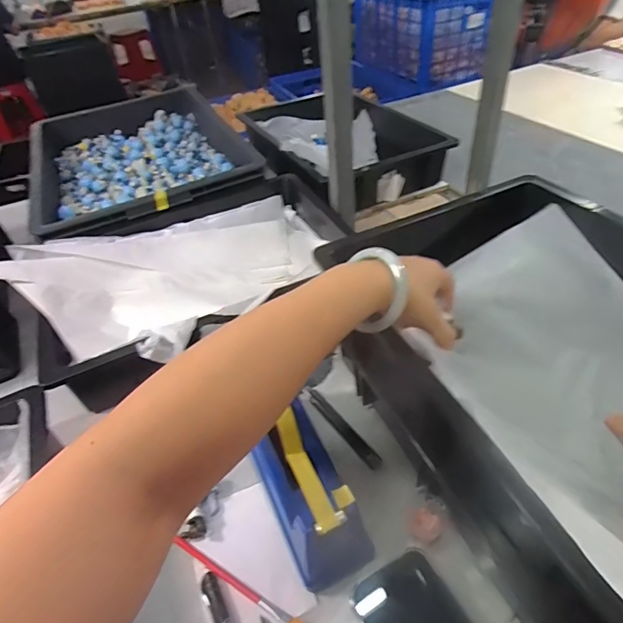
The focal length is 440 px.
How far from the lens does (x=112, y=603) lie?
0.607 ft

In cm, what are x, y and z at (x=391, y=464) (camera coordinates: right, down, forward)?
(8.5, 16.4, 46.6)

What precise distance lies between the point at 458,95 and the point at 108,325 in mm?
1130

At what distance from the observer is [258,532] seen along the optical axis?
0.44 m

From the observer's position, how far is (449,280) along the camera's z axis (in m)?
0.40

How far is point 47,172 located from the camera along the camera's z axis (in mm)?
914

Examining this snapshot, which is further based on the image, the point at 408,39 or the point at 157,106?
the point at 408,39

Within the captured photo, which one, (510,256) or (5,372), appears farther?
(5,372)

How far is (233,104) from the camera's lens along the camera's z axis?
2316 millimetres

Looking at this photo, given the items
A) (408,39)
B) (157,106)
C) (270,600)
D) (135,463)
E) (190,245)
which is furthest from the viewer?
(408,39)

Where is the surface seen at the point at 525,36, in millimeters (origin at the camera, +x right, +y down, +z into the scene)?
(741, -952, 1511)

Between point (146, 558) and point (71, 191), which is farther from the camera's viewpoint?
point (71, 191)

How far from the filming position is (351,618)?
37.1 cm

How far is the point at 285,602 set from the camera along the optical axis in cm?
38.4

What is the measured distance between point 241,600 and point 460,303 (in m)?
0.36

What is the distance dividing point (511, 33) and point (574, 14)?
115.3 centimetres

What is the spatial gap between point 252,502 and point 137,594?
10.75 inches

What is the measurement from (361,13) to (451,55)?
52.9 centimetres

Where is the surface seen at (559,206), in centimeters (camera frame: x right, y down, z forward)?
(28.9, -12.2, 50.8)

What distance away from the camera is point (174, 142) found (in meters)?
1.03

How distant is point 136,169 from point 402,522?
34.02 inches

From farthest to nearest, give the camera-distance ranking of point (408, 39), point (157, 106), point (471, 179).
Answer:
point (408, 39), point (157, 106), point (471, 179)

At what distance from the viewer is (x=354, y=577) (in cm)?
38.9
